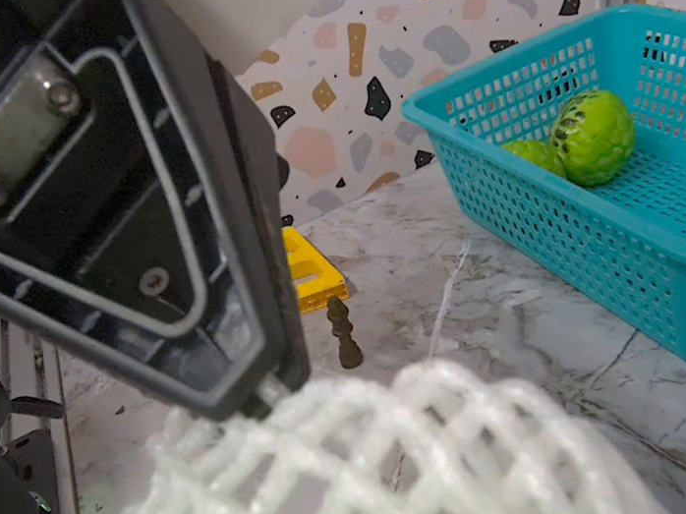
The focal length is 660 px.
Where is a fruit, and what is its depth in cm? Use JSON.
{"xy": [590, 134], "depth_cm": 55.4}
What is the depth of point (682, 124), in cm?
60.6
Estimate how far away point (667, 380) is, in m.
0.418
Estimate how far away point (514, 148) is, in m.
0.542
